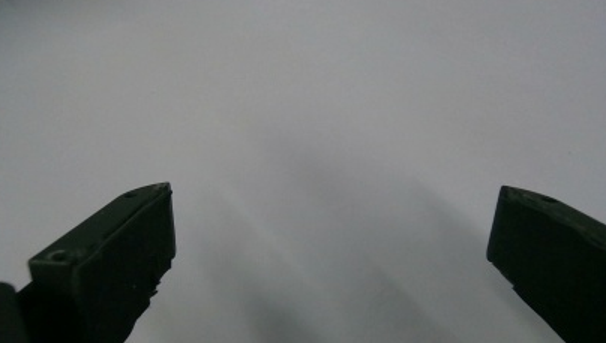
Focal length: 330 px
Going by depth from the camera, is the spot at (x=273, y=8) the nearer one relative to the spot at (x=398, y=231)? No
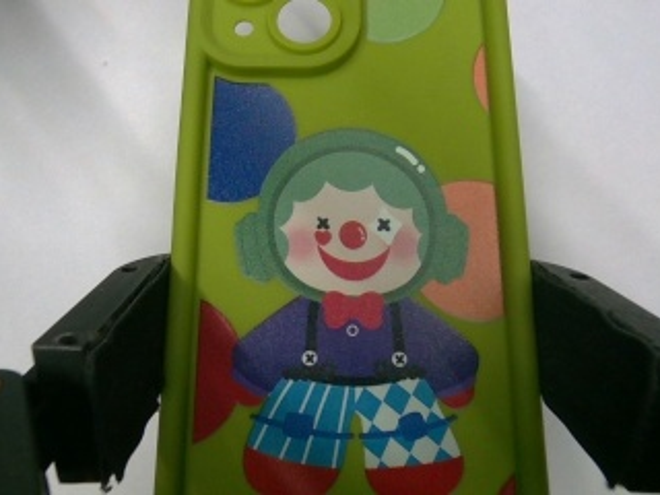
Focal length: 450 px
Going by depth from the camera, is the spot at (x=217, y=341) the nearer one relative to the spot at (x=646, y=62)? Yes
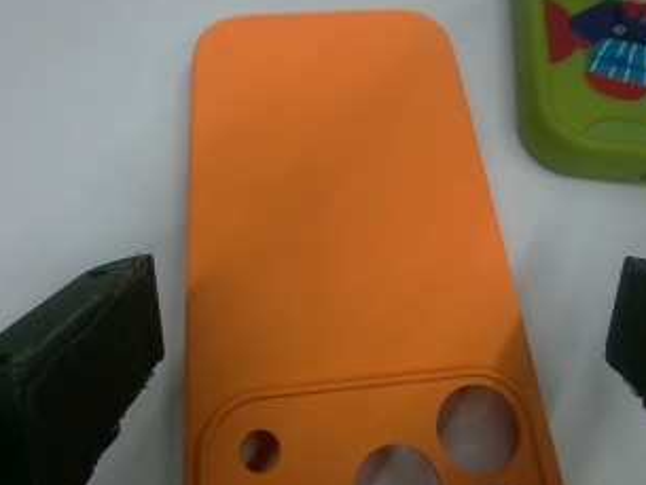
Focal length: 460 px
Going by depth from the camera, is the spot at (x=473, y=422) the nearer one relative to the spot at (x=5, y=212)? Yes
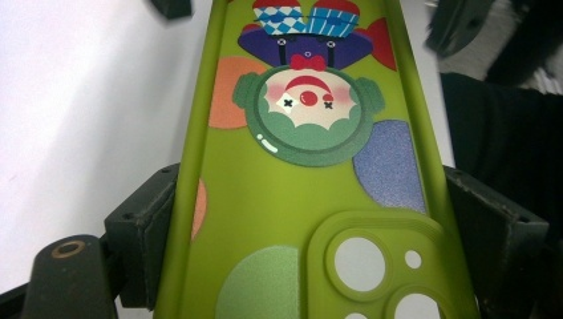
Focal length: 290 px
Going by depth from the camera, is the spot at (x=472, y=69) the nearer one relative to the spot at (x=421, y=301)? No
